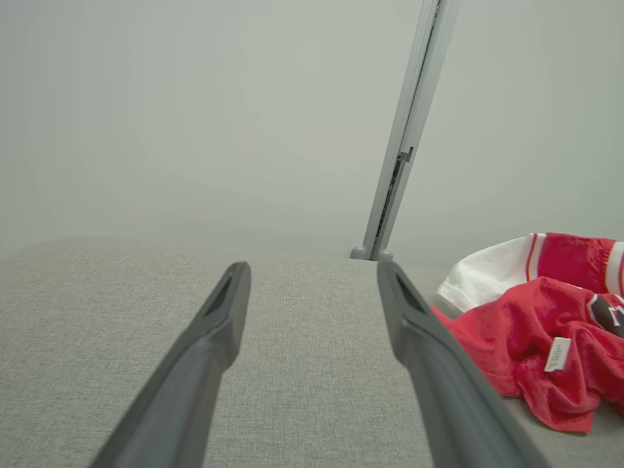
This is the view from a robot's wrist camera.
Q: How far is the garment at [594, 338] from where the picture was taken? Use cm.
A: Maybe 23.3 centimetres.
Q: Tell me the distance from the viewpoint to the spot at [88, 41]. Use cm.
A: Around 57.5 centimetres.
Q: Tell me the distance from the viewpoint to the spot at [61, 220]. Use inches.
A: That's 28.4 inches.
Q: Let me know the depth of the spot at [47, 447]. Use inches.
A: The depth is 7.2 inches.
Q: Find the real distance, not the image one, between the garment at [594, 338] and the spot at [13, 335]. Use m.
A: Approximately 0.455 metres.
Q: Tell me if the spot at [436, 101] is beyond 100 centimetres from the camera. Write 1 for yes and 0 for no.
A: 0
